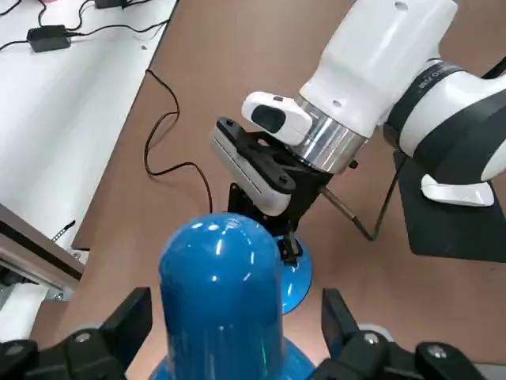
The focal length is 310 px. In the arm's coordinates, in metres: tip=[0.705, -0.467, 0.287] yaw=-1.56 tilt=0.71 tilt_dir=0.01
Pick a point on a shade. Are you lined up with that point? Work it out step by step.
Shade: at (221, 284)
Going straight down, the gripper lands at: (238, 293)
Gap right in the image ~ -0.004 m
Gap up in the image ~ -0.006 m, after correcting for the viewing angle (in raw pixels, the point is above the landing spot)
Image right, in the arm's axes = (cos(yaw), sin(yaw)) = (cos(-1.56), sin(-1.56)) = (0.011, -1.000)
Image up, in the arm's axes = (-sin(yaw), cos(yaw)) = (1.000, 0.011)
Move = gap right * image right + gap up * image up = -0.004 * (0.011, -1.000) + (-0.006) * (1.000, 0.011) = (-0.006, 0.004) m
Target = tip + move = (0.705, -0.467) + (-0.006, 0.004) = (0.699, -0.463) m
Distance to move = sqrt((-0.006)**2 + 0.004**2) = 0.007 m
Lined up (within 0.02 m)? 0.007 < 0.02, so yes
